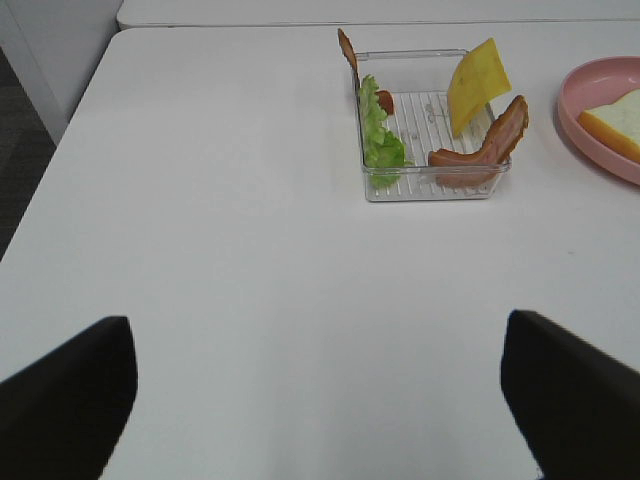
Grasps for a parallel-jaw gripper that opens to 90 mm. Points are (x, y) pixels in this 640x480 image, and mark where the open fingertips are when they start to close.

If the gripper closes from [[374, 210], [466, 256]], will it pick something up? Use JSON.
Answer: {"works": false, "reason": "misses"}

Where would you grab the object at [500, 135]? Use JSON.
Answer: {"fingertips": [[349, 181], [398, 136]]}

